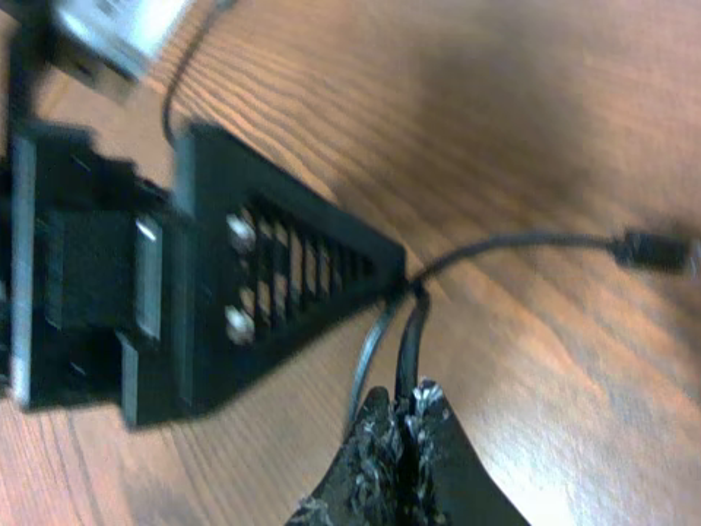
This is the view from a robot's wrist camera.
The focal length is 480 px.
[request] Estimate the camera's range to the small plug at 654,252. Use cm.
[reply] ~18.2 centimetres
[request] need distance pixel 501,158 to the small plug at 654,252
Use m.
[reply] ~0.087 metres
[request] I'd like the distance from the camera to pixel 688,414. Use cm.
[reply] ~16.1 centimetres
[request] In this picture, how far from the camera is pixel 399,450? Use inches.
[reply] ~2.7 inches
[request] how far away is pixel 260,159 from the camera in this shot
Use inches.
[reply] ~4.3 inches
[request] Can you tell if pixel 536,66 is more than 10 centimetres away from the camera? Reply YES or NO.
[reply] YES
